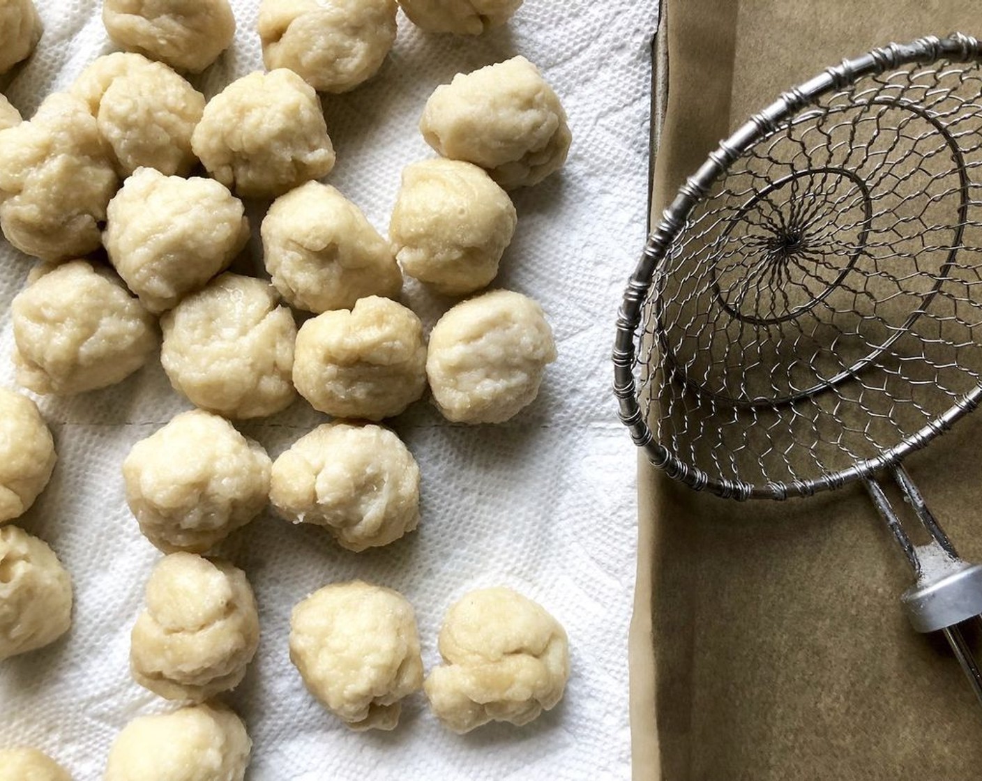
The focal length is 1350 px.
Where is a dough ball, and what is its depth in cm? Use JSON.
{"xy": [500, 122], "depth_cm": 38.1}
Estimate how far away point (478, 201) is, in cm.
37.8
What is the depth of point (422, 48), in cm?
40.9
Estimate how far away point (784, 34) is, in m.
0.40
